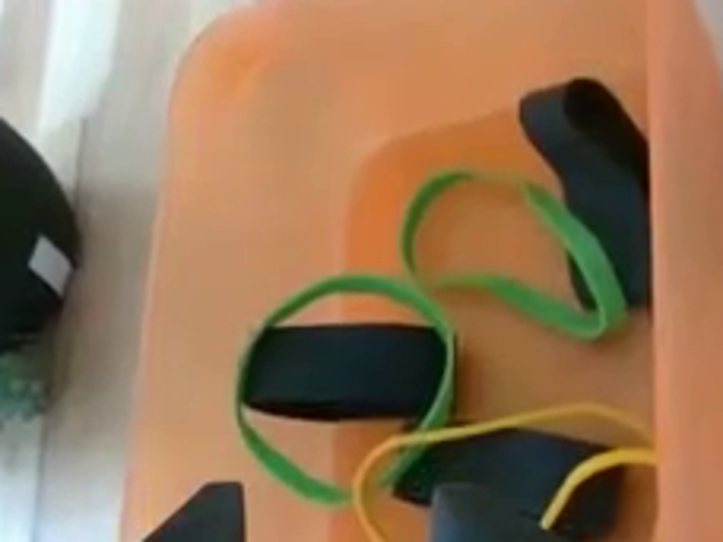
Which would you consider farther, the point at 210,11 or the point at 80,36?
the point at 80,36

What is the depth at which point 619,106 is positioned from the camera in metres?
0.24

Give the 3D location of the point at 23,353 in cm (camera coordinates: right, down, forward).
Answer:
(-12.7, 3.1, 37.3)

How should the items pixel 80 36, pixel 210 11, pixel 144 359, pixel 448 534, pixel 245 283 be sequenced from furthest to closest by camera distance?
1. pixel 80 36
2. pixel 210 11
3. pixel 245 283
4. pixel 144 359
5. pixel 448 534

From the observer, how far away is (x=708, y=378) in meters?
0.20

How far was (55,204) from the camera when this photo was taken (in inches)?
14.44

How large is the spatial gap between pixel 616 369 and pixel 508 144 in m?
0.07

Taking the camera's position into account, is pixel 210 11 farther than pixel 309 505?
Yes

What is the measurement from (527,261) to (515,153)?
3.2cm

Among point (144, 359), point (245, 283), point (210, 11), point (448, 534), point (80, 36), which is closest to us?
point (448, 534)

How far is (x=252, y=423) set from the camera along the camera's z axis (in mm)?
267

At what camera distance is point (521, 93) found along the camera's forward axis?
280 millimetres

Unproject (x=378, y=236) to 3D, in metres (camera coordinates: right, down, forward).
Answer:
(0.004, -0.010, 0.300)

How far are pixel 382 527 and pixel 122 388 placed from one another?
12.4 centimetres

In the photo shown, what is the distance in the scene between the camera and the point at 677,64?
7.98 inches

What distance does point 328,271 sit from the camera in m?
0.30

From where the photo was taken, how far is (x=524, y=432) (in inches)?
9.17

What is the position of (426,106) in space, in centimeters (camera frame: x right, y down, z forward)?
(1.7, -4.5, 29.1)

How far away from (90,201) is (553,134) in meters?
0.20

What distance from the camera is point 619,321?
0.793 ft

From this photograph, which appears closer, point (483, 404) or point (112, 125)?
point (483, 404)

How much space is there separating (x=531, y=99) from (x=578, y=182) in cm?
2.3

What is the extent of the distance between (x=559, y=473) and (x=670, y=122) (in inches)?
3.10
